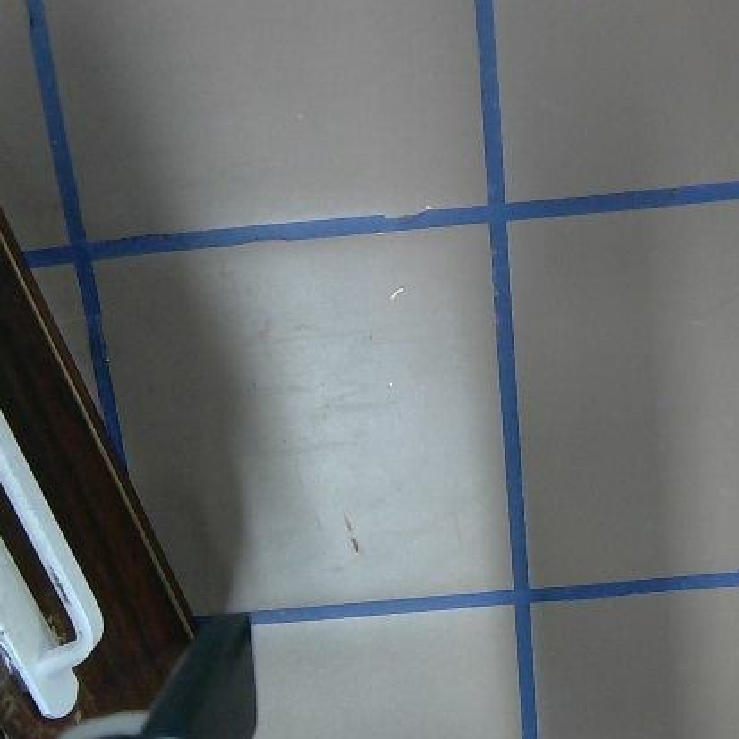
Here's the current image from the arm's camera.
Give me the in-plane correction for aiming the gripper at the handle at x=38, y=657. 187 mm left and 100 mm down, roughly.
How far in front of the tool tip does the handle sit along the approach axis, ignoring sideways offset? 174 mm more.
